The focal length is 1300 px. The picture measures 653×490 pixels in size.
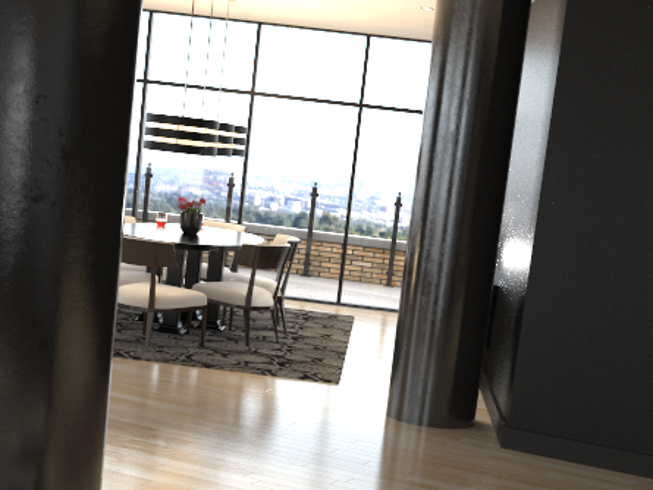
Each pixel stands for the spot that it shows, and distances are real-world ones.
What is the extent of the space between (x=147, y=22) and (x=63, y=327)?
9.40m

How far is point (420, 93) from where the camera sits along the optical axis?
43.3 feet

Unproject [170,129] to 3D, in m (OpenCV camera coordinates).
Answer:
(-1.12, -0.82, 9.45)

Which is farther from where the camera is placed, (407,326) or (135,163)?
(135,163)

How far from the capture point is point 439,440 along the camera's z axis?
289 inches

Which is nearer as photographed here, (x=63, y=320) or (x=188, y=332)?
(x=63, y=320)

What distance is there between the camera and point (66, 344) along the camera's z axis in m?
4.36

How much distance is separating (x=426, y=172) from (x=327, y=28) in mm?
5773

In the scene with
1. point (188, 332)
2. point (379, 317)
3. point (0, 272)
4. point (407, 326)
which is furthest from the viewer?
point (379, 317)

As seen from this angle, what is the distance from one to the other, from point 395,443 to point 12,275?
11.1 ft

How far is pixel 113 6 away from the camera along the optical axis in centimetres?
434

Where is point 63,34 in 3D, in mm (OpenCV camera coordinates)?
(-838, -666, 4230)

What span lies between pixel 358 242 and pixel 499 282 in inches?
174

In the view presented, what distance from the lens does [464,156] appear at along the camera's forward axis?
7.58 meters

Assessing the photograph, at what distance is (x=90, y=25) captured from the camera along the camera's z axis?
14.0 feet

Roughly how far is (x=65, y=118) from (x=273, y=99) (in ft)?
29.9

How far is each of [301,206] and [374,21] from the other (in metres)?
2.29

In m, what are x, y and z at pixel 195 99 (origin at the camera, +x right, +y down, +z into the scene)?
(-1.32, -1.47, 13.37)

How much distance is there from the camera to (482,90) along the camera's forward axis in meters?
7.56

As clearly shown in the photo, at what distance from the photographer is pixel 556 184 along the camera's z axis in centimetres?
721

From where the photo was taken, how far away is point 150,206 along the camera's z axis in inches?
531

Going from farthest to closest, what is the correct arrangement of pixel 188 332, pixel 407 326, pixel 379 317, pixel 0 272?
pixel 379 317
pixel 188 332
pixel 407 326
pixel 0 272

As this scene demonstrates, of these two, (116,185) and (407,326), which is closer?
(116,185)
